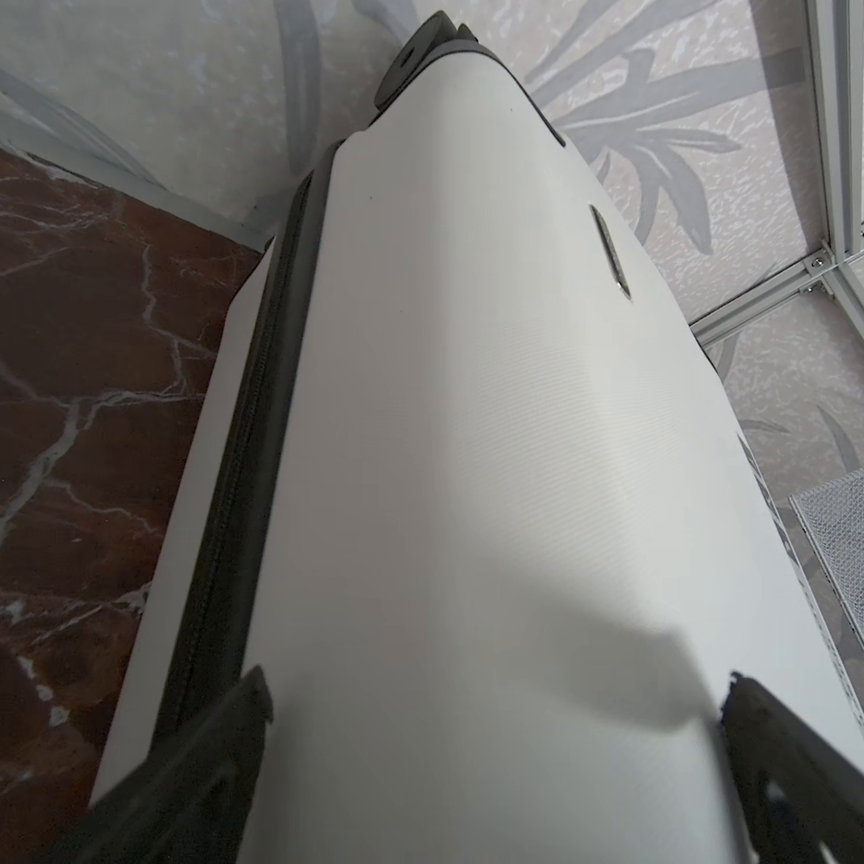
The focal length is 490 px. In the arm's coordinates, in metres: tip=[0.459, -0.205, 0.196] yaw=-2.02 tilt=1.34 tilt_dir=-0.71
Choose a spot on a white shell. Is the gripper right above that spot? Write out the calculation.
White shell: pixel (479, 448)
Spot straight below the gripper: (490, 711)
Gap right in the picture ≈ -0.022 m
Gap up in the picture ≈ 0.039 m
Picture right, in the arm's axes = (cos(yaw), sin(yaw)) = (cos(-2.02), sin(-2.02)) = (-0.434, -0.901)
Picture up, in the arm's axes = (-sin(yaw), cos(yaw)) = (0.901, -0.434)
Move = gap right × picture right + gap up × picture up = -0.022 × (-0.434, -0.901) + 0.039 × (0.901, -0.434) = (0.045, 0.003) m
Target = tip + move = (0.459, -0.205) + (0.045, 0.003) = (0.504, -0.202) m
Distance to move = √(0.045² + 0.003²) = 0.045 m
Lined up (within 0.02 m)? 0.045 ≥ 0.02, so no
